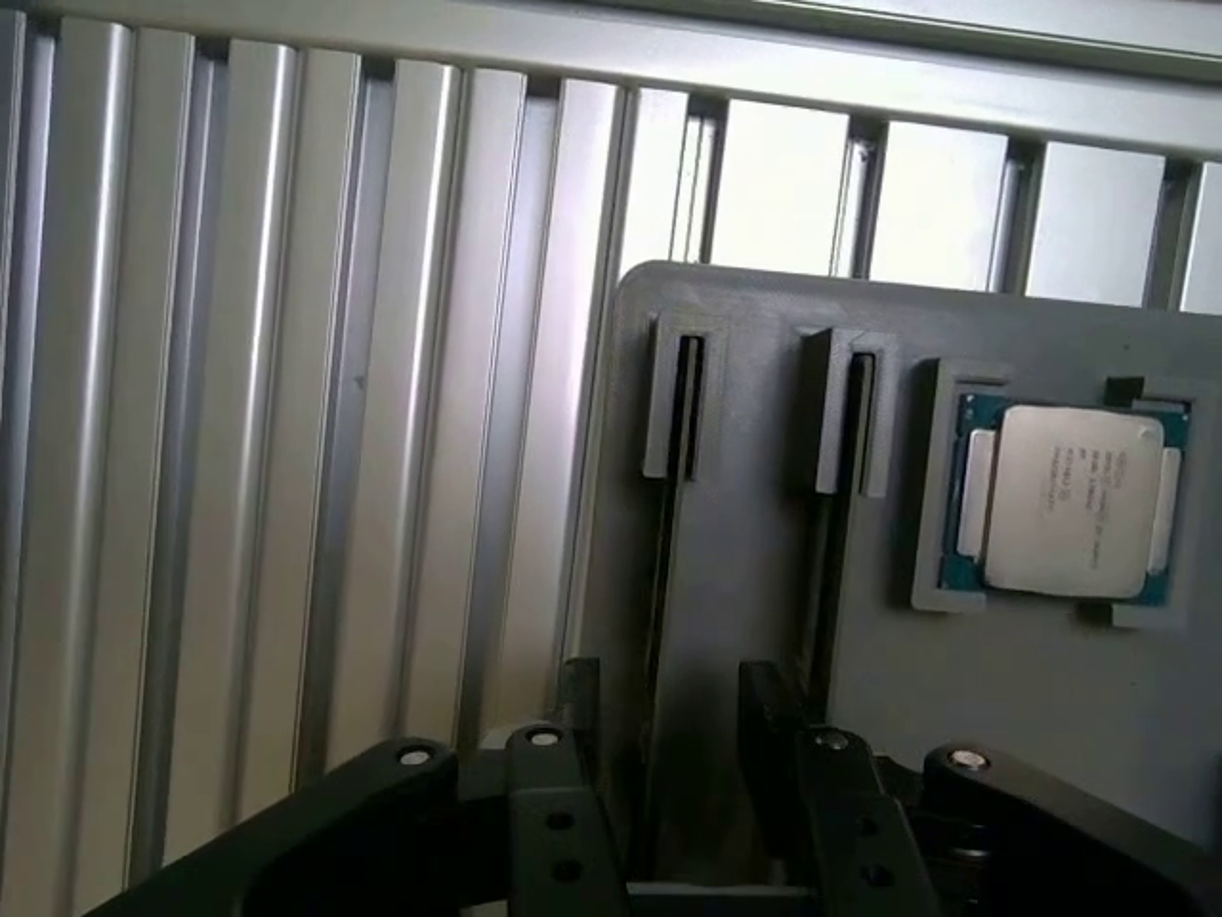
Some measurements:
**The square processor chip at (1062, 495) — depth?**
around 167 mm

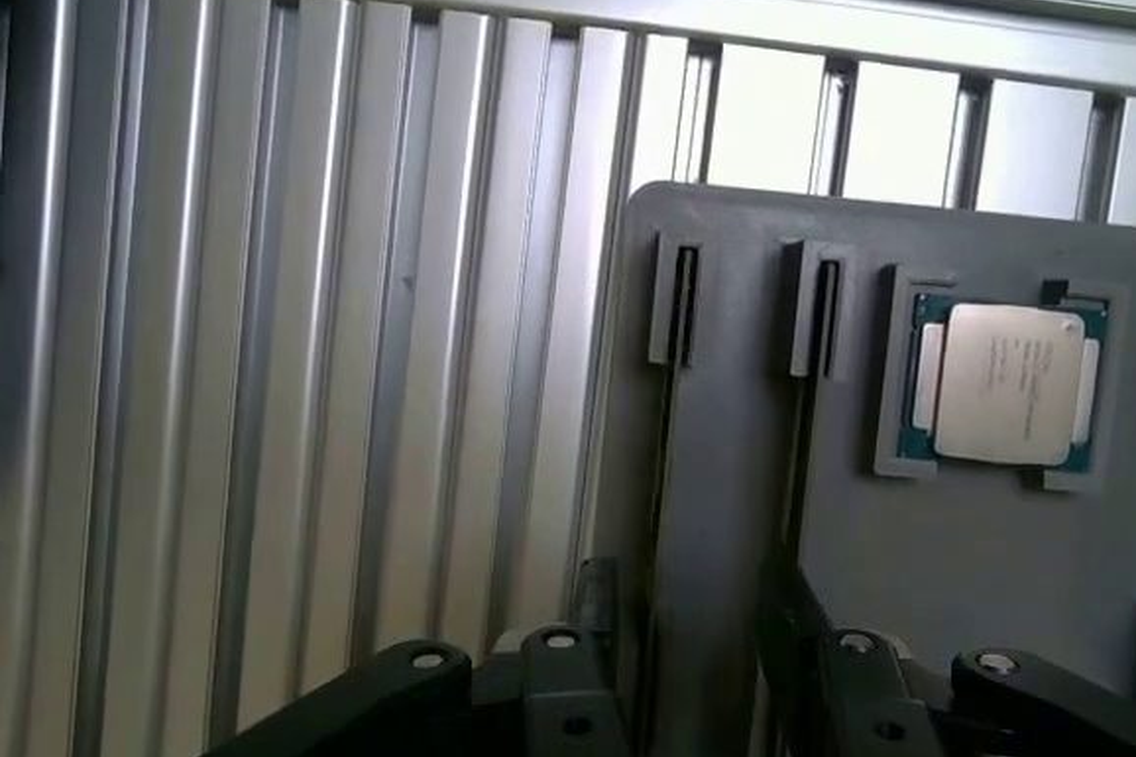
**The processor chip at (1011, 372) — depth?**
around 206 mm

